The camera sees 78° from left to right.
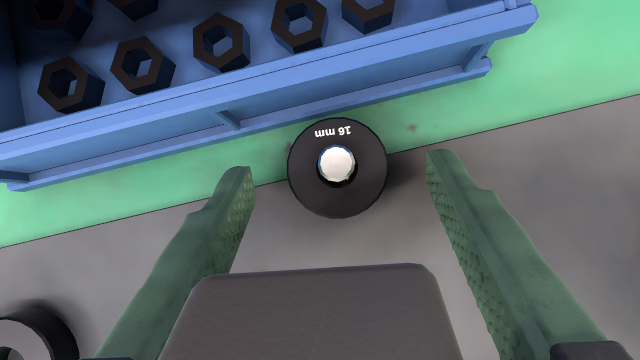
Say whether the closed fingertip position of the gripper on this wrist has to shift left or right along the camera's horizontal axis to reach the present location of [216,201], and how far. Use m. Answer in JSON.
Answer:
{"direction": "left", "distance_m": 0.044}

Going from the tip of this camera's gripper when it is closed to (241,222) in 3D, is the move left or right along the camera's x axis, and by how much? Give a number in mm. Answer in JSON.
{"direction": "left", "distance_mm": 37}

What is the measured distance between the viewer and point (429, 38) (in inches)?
5.26

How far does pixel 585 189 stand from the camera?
179 millimetres

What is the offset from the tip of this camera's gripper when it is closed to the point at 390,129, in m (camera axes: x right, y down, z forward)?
(0.026, -0.023, 0.023)

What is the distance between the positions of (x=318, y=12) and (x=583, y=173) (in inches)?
5.56

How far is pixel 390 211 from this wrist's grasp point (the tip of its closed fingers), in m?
0.035

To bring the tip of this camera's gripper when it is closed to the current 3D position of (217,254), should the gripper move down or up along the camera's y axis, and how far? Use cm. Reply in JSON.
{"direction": "down", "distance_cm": 2.5}

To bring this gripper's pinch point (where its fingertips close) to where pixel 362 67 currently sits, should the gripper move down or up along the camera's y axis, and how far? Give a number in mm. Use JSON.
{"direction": "up", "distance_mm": 37}

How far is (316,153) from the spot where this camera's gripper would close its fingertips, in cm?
1.3

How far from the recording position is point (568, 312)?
0.079 m

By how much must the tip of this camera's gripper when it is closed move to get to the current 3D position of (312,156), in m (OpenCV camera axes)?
(-0.011, -0.008, 0.001)

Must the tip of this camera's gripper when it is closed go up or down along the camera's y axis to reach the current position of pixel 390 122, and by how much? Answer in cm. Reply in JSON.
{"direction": "up", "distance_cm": 2.6}

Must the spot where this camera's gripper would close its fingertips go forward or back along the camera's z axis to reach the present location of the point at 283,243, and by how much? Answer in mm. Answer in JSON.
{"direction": "forward", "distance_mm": 21}

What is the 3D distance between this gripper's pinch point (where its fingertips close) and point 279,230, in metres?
0.044

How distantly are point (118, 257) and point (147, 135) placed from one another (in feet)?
0.216

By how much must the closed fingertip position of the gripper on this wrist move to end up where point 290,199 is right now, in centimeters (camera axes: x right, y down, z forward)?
(-2.2, 1.1, 2.2)

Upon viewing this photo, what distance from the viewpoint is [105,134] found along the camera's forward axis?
14.5 centimetres

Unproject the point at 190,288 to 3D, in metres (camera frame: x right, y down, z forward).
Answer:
(-0.033, 0.028, 0.100)

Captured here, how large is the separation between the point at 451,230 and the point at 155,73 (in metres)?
0.149
